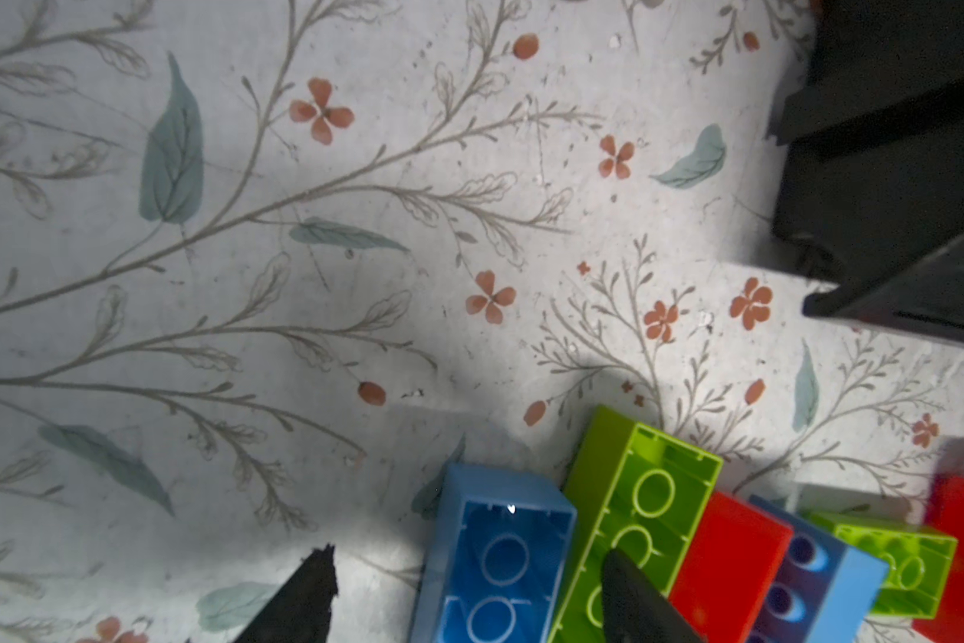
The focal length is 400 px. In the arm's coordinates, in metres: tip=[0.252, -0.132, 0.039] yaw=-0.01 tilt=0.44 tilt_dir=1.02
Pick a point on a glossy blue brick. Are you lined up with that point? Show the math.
Glossy blue brick: pixel (493, 605)
Spot straight below the gripper: (458, 554)
Gap right in the picture ≈ 0.009 m
Gap up in the picture ≈ -0.015 m
Picture right, in the arm's axes = (cos(yaw), sin(yaw)) = (cos(-0.01), sin(-0.01)) = (1.000, -0.010)
Picture up, in the arm's axes = (-sin(yaw), cos(yaw)) = (0.010, 1.000)
Move = gap right · picture right + gap up · picture up = 0.009 · (1.000, -0.010) + (-0.015) · (0.010, 1.000) = (0.009, -0.015) m
New position = tip + move = (0.252, -0.132) + (0.009, -0.015) = (0.261, -0.147) m
Distance to move = √(0.009² + (-0.015)²) = 0.017 m
Lined up (within 0.02 m)? 0.017 < 0.02, so yes
